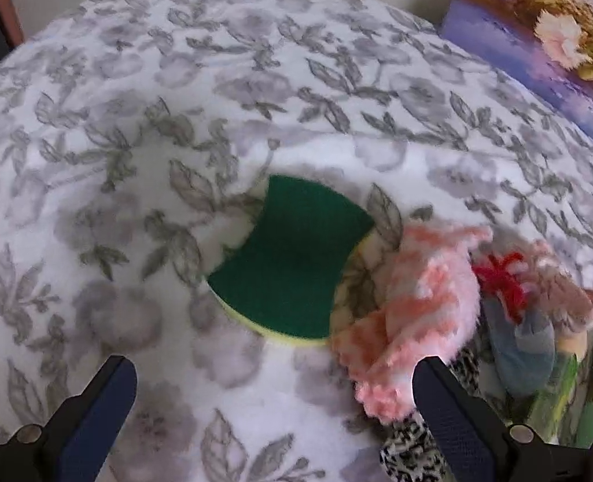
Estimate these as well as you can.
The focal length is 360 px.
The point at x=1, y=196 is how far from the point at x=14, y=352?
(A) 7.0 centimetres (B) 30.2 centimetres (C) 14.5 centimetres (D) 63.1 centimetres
C
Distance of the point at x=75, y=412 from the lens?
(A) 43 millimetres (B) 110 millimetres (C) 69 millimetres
C
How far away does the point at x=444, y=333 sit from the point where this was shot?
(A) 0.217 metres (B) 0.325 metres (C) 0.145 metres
C
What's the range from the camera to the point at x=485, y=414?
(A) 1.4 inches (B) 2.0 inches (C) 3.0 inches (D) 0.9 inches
C
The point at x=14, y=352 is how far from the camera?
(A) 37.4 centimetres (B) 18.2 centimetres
B
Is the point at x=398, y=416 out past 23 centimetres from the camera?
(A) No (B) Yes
A
